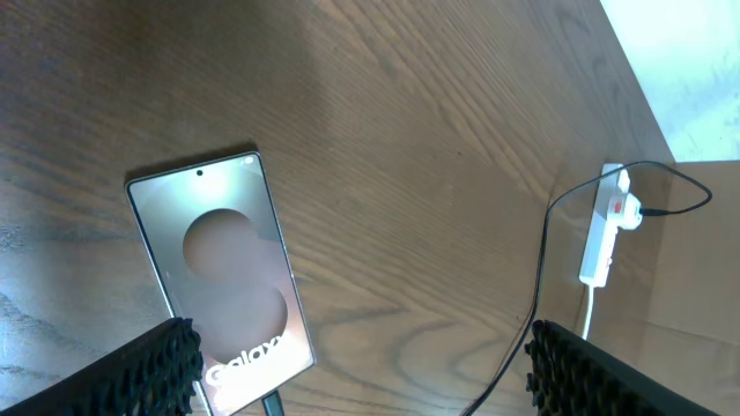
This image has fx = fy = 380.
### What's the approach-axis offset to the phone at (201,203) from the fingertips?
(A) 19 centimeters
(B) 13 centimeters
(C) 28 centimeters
(B)

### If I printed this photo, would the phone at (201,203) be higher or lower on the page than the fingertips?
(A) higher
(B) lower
(A)

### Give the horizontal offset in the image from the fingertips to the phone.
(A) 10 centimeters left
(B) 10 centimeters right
(A)

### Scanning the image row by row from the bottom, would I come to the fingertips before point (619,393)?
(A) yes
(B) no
(B)

